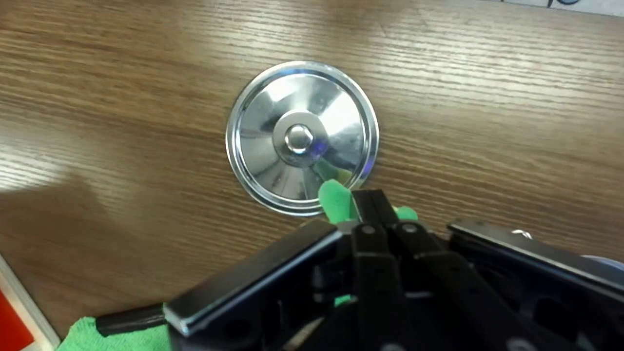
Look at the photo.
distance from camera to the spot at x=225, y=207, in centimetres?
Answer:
24.5 cm.
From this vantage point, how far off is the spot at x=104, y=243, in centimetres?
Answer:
25.7 cm.
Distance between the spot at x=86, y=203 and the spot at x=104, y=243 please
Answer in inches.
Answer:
1.2 in.
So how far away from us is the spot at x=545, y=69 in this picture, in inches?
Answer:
8.5 in.
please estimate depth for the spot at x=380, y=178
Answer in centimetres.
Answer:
23.1 cm.
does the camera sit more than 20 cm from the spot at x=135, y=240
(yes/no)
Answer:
Yes.
